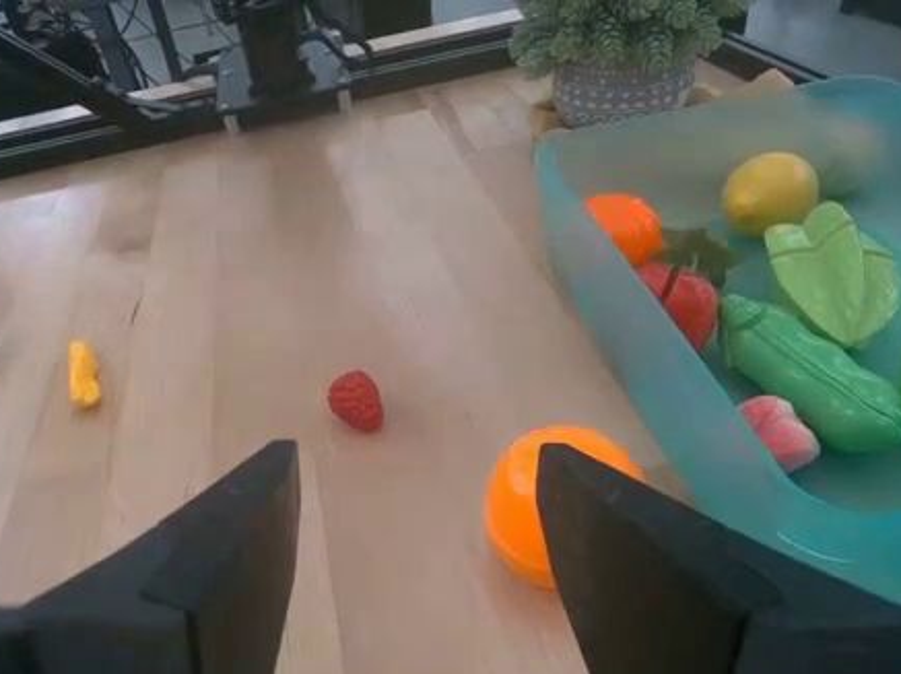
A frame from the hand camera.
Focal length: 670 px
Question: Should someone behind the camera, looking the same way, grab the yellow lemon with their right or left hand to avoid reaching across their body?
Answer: Right

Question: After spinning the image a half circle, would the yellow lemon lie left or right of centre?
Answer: Left

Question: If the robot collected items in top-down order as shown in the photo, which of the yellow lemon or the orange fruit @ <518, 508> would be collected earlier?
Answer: The yellow lemon

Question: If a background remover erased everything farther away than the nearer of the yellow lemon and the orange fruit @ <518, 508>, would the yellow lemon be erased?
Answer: Yes

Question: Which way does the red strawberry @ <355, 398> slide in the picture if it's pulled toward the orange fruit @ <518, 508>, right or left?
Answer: Right

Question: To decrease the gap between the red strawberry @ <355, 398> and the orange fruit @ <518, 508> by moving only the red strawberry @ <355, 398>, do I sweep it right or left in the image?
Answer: Right

